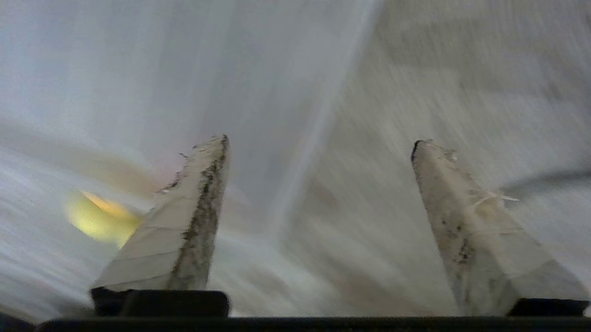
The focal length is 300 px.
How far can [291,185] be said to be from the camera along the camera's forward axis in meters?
0.296

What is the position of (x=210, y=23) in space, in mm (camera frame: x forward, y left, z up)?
(204, 59, 100)

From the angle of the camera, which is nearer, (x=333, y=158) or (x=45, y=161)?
(x=333, y=158)

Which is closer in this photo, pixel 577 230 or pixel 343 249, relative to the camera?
pixel 577 230

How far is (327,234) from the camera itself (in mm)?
336

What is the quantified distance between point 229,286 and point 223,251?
116 millimetres

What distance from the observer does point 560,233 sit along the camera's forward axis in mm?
252

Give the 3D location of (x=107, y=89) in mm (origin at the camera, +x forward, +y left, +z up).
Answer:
(271, 173, 73)

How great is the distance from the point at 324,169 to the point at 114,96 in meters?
0.207

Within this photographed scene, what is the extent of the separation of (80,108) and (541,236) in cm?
45.3

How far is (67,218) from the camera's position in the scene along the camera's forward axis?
495 millimetres

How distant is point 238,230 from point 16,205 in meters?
0.417

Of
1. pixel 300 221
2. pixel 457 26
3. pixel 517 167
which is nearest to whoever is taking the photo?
pixel 457 26

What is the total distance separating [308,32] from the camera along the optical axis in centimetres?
19.2

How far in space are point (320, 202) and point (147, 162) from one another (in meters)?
0.197

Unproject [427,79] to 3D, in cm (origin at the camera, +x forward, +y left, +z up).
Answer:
(19.3, -8.5, 5.8)

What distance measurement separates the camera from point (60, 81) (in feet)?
0.912

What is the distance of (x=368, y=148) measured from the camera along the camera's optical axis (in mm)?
242

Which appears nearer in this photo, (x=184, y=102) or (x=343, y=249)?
(x=184, y=102)

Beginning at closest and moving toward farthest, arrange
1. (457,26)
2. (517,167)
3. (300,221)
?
(457,26) → (517,167) → (300,221)

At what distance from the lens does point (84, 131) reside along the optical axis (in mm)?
322

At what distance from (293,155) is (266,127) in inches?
1.42

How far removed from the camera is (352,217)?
12.06 inches
